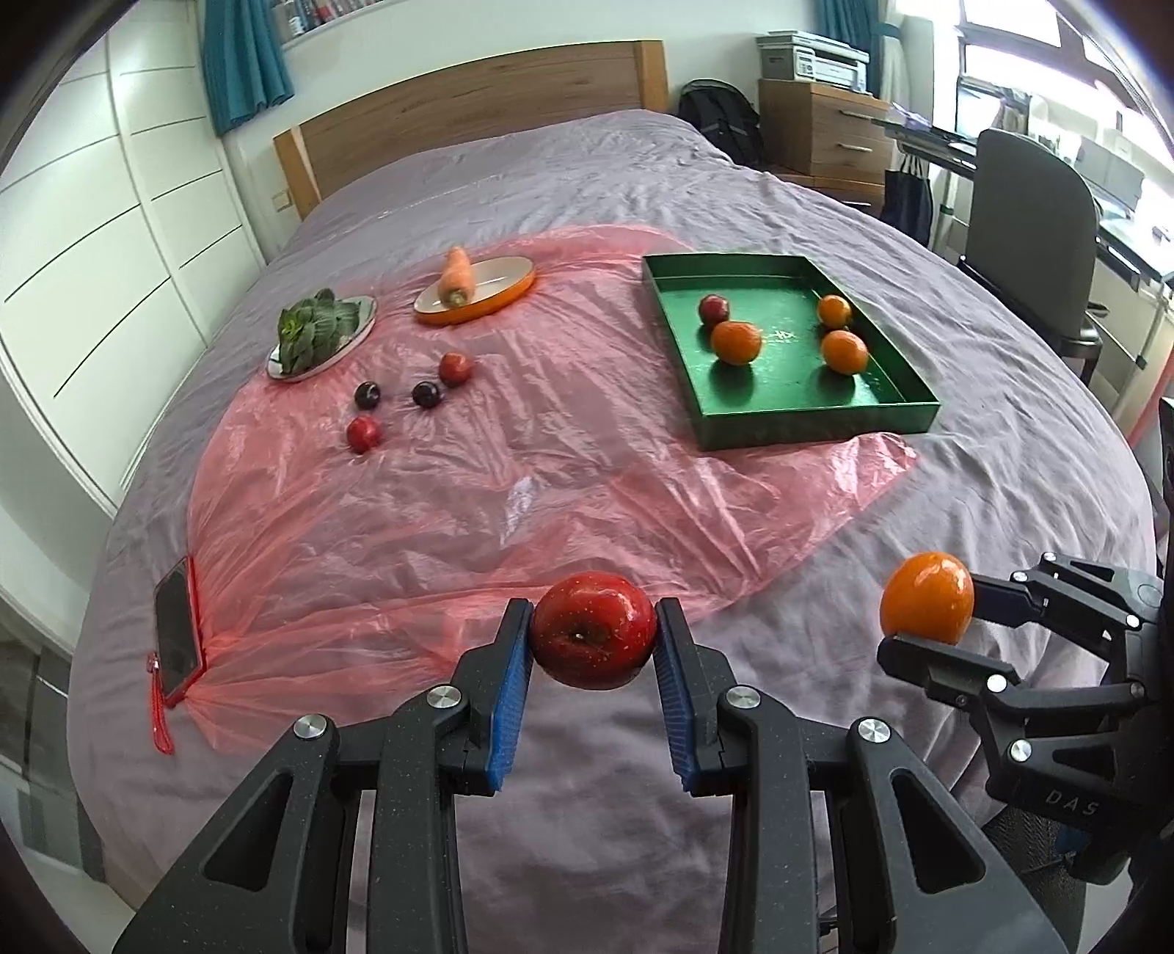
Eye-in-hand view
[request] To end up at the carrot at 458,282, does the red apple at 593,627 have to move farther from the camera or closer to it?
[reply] Farther.
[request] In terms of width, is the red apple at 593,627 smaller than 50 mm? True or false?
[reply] True.
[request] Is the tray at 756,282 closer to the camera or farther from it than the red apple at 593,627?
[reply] Farther.
